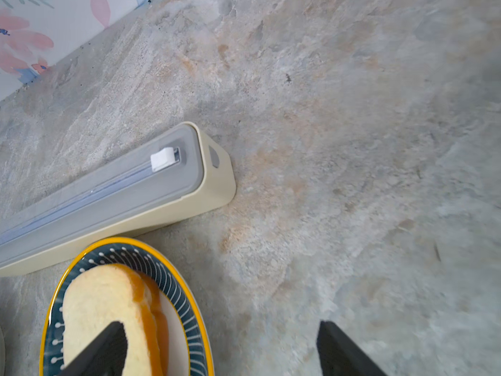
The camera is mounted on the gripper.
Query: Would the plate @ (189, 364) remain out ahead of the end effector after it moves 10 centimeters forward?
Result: No.
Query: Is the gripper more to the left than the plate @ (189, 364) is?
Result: No.
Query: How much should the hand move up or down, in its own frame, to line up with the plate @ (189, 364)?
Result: Down: 11.4 centimeters.
